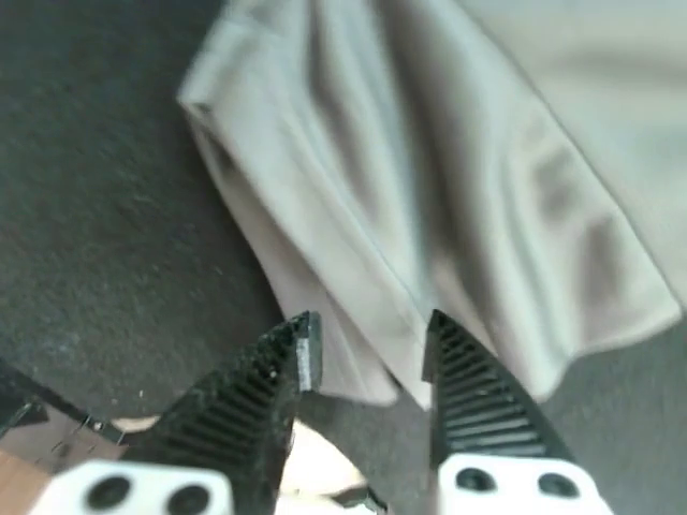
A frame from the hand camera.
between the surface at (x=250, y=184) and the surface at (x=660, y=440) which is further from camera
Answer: The surface at (x=660, y=440)
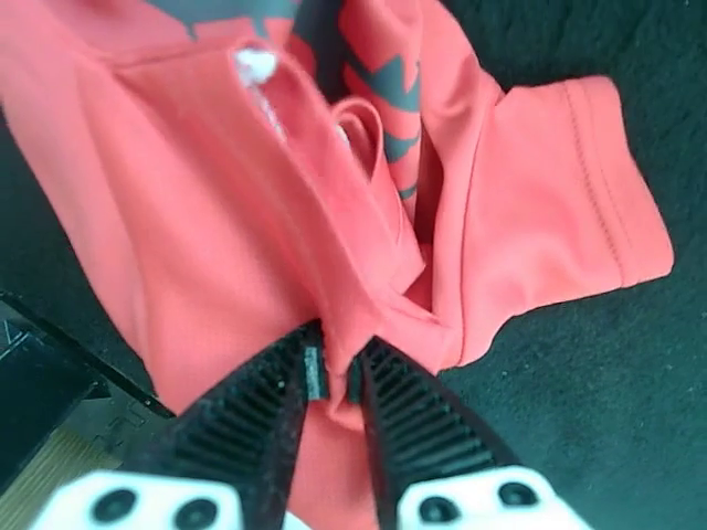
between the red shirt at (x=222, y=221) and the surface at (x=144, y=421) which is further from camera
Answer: The surface at (x=144, y=421)
